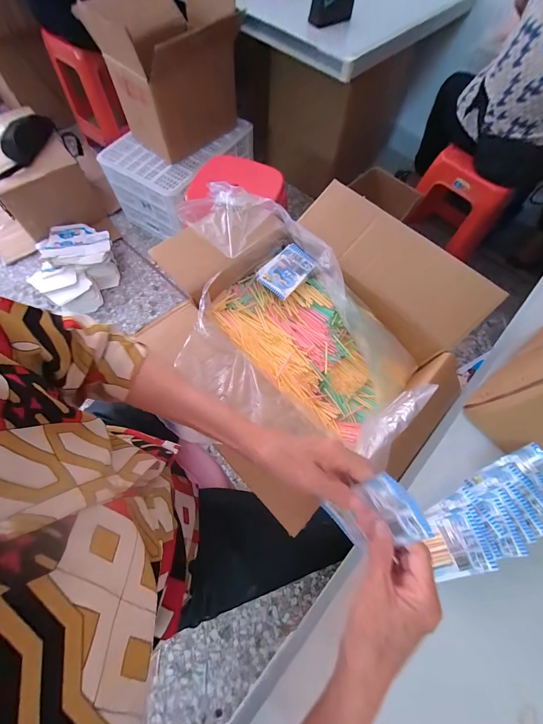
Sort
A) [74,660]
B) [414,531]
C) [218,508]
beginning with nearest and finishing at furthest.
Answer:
1. [74,660]
2. [414,531]
3. [218,508]

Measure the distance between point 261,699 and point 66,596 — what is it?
0.938 ft

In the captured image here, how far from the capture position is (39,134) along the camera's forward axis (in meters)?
1.144

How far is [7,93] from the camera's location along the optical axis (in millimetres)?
1435

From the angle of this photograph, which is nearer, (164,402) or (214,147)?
(164,402)

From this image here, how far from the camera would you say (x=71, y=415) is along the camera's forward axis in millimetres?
253

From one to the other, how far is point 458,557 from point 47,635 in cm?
41.4

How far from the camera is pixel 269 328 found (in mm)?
552

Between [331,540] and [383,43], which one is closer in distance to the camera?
[331,540]

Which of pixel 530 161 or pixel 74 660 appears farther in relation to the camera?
pixel 530 161

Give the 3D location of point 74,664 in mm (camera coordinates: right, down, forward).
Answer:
(-124, 190, 179)

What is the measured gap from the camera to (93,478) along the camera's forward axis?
0.252m

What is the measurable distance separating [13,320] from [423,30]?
1.607 meters

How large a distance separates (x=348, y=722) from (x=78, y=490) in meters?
0.274

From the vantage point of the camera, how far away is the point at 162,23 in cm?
108.2

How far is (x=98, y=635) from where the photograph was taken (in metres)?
0.197

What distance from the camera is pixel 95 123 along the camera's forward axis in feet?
4.743

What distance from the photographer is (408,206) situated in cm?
116.8

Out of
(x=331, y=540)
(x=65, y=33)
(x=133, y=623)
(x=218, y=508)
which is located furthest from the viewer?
(x=65, y=33)

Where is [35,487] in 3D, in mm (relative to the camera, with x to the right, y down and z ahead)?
(-178, 95, 215)

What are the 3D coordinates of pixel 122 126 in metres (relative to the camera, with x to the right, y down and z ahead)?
(-0.690, -1.093, 1.318)

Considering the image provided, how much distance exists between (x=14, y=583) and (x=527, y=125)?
147.6cm

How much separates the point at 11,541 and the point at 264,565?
41.4 centimetres
